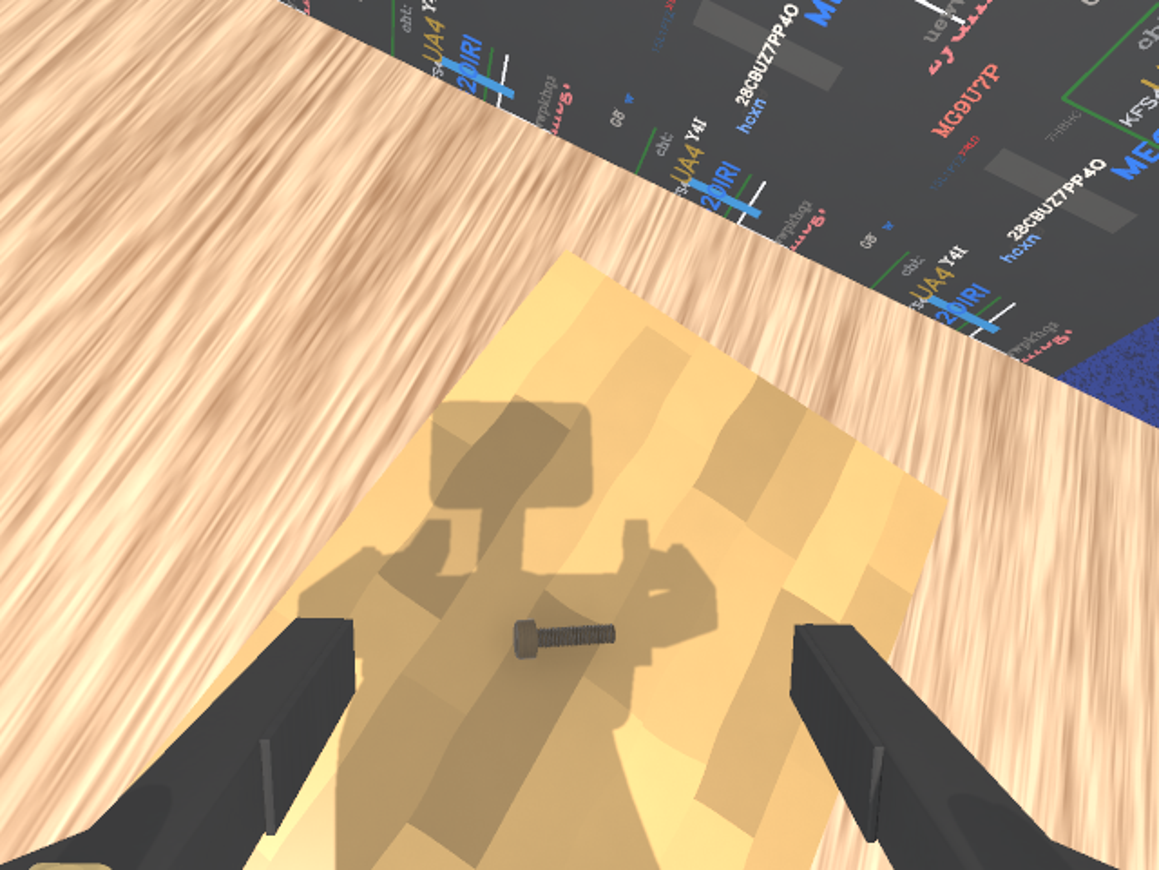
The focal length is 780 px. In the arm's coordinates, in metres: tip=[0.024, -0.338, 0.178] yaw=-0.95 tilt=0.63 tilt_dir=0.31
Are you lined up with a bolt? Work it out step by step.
Bolt: pixel (556, 637)
Where the gripper would land if lowered straight down: (453, 731)
Error right in the image: about 0.036 m
Error up in the image: about 0.035 m
Image right, in the arm's axes = (cos(yaw), sin(yaw)) = (cos(-0.95), sin(-0.95)) = (0.582, -0.813)
Image up, in the arm's axes = (-sin(yaw), cos(yaw)) = (0.813, 0.582)
Move = error right * image right + error up * image up = 0.036 * (0.582, -0.813) + 0.035 * (0.813, 0.582) = (0.049, -0.009) m
Target = tip + move = (0.024, -0.338) + (0.049, -0.009) = (0.073, -0.347) m
Length of the move = sqrt(0.049^2 + (-0.009)^2) = 0.050 m
Lined up (within 0.02 m)? 0.050 >= 0.02, so no
